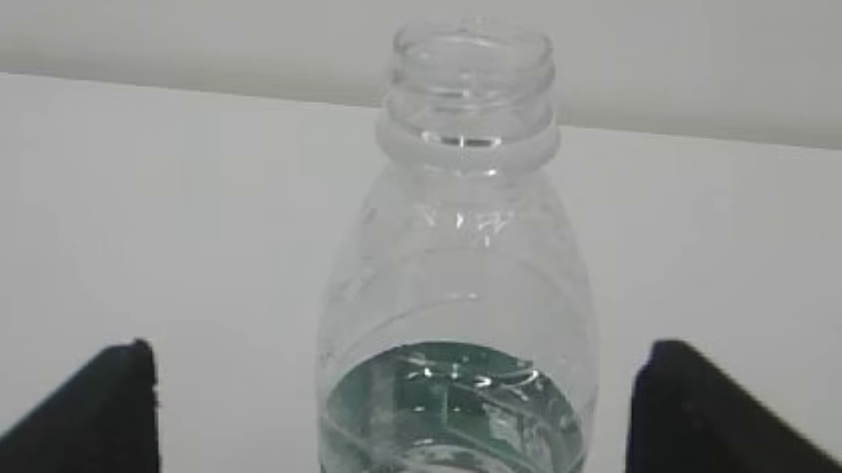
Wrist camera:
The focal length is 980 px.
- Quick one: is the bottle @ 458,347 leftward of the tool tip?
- No
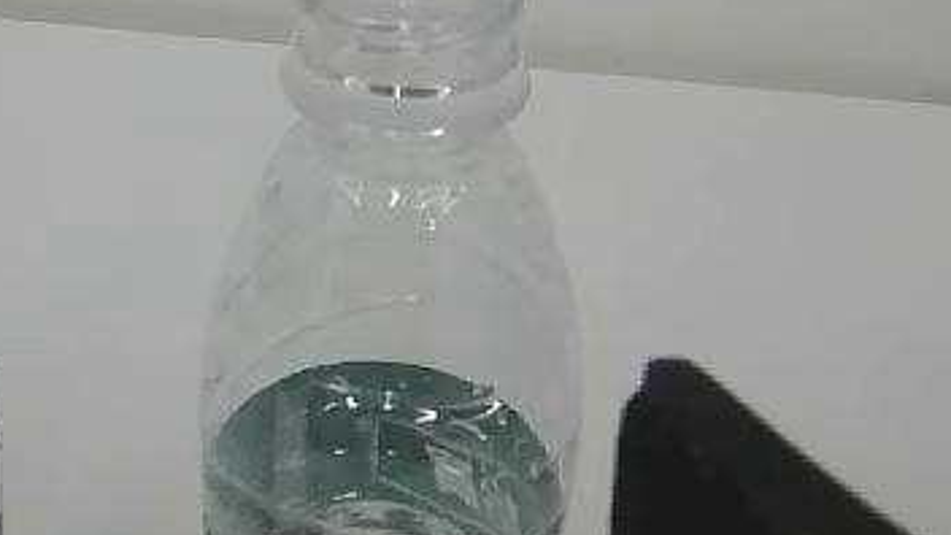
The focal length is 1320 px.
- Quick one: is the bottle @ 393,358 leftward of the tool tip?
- No
